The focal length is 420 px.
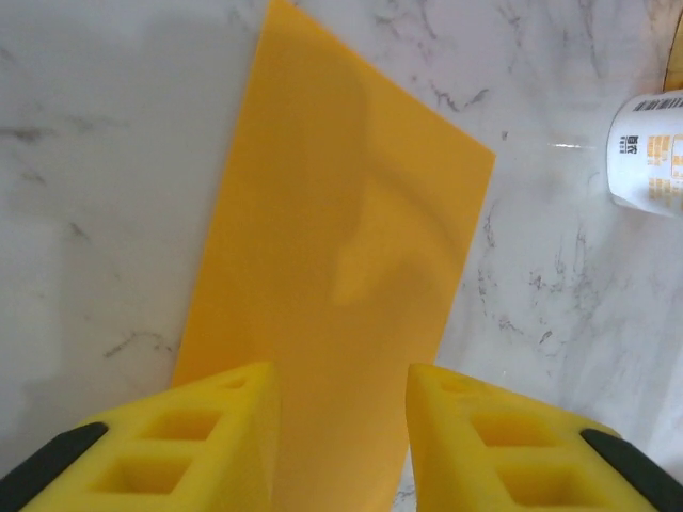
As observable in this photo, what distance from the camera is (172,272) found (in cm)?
8.1

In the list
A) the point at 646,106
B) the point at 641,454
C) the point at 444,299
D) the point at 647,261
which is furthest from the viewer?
the point at 647,261

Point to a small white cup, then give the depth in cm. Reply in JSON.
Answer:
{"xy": [646, 155], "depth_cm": 21.0}

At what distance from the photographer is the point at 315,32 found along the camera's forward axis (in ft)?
0.294

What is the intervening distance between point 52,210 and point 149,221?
0.049ft

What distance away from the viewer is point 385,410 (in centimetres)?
13.8

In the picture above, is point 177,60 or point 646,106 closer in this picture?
point 177,60

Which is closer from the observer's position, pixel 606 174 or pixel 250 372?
pixel 250 372

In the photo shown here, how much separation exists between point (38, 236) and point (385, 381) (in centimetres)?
10.3

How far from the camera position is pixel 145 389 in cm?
8.2

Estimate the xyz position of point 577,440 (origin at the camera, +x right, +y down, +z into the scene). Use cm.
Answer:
(3.5, 2.7, 6.1)

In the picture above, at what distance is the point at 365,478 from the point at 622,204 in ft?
0.724

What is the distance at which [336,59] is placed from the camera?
0.312 feet

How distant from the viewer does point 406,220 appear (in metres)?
0.125

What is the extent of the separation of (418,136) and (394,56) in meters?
0.023

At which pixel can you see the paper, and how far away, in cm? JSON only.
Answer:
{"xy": [342, 213], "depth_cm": 10.7}

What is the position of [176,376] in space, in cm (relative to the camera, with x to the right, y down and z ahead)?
(-3.4, 2.5, 8.6)

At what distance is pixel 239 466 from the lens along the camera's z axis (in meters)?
0.063

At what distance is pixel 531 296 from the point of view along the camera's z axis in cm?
20.1
